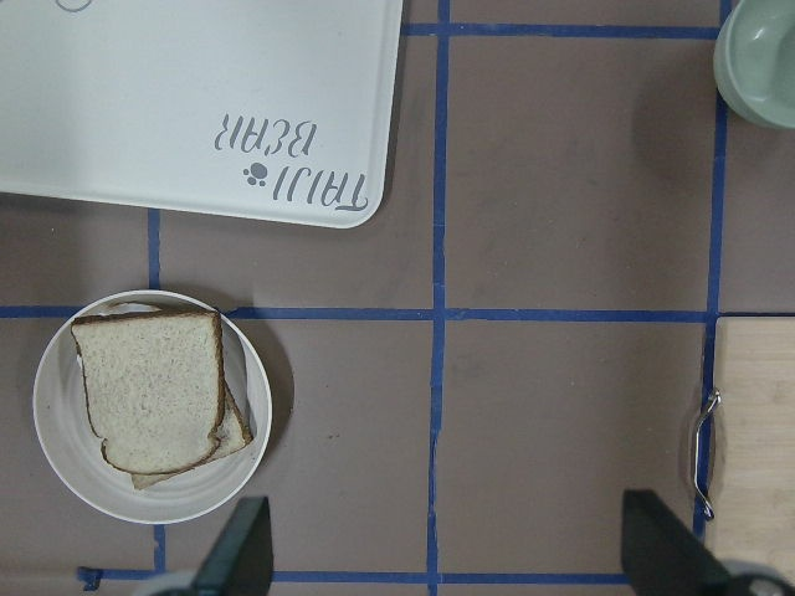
Only counting the approach direction, the bread at pixel (153, 365) is forward of the fingertip plane by 29.8 cm.
Relative to my fingers, the bread at pixel (153, 365) is on my left.
